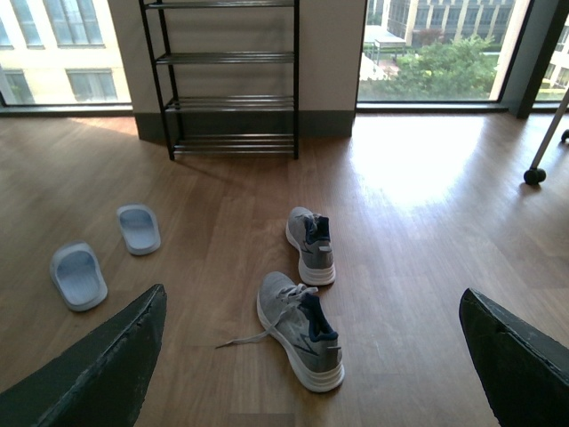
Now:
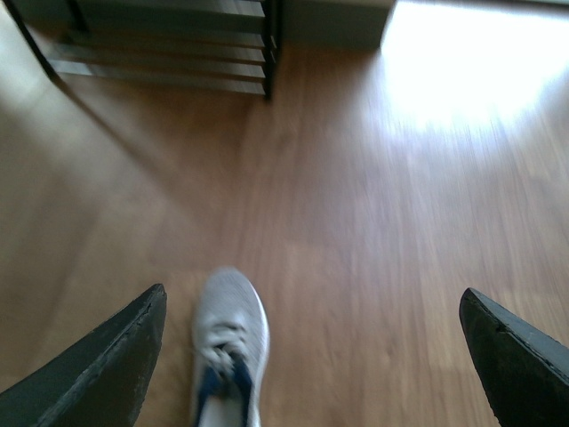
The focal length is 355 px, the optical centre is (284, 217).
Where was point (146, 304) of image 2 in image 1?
on the gripper
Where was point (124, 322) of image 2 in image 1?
on the gripper
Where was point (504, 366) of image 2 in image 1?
on the gripper
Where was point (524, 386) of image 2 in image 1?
on the gripper
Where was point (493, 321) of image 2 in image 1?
on the gripper
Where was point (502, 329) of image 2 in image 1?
on the gripper
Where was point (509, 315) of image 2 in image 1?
on the gripper
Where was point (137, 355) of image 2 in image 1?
on the gripper
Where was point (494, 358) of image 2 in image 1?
on the gripper
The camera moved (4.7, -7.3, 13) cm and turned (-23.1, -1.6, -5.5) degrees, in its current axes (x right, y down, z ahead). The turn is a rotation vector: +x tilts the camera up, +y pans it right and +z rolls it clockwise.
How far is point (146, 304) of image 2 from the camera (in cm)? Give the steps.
Match in image 1: it moves with the camera, so can't triangulate
Depth ≈ 8.6 cm
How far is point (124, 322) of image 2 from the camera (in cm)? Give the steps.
Match in image 1: it moves with the camera, so can't triangulate
Depth ≈ 7.9 cm
